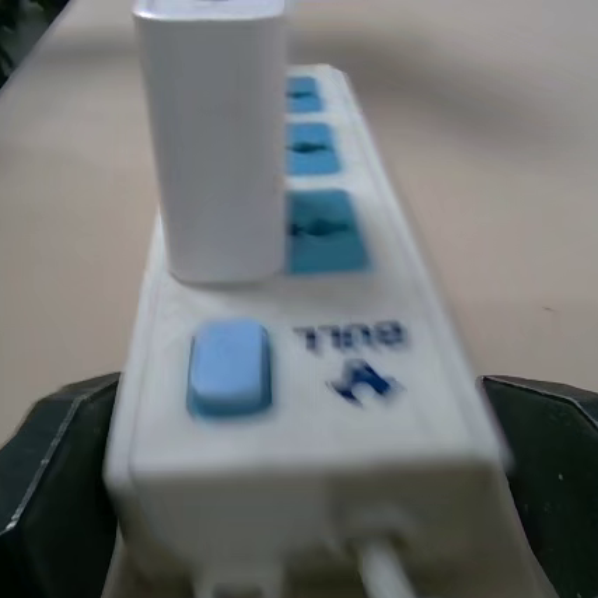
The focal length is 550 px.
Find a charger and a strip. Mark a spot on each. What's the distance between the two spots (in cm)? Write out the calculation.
Charger: pixel (216, 142), depth ≈ 8.9 cm
Strip: pixel (301, 408), depth ≈ 8.4 cm
Offset across the image ≈ 4.4 cm
Depth offset = 8.9 - 8.4 = 0.5 cm
Total distance = √(offset across the image² + depth offset²) = √(4.4² + 0.5²) = 4.4 cm
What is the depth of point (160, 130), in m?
0.090
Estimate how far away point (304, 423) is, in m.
0.081
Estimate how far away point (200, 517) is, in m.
0.078
